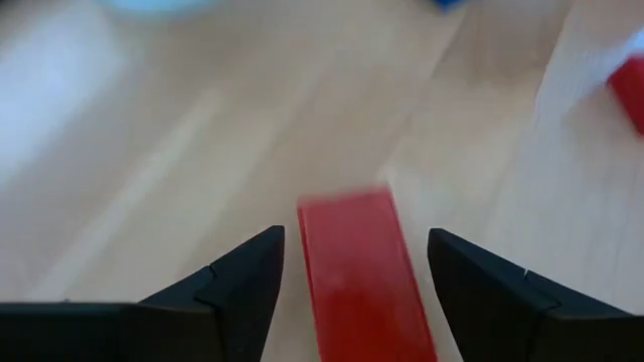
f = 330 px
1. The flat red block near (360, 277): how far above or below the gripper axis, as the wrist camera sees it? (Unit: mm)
Down 11 mm
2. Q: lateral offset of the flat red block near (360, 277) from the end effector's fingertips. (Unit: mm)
Right 2 mm
